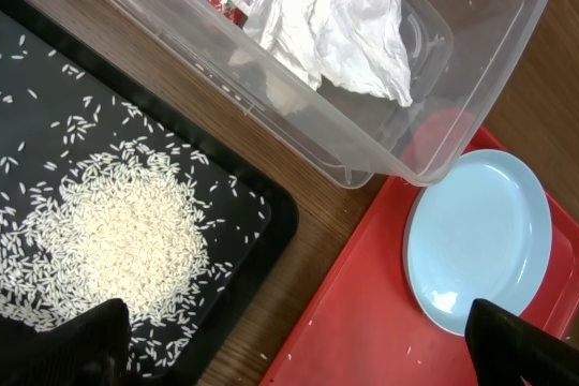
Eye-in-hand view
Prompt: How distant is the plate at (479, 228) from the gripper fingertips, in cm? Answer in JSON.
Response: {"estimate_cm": 32.3}

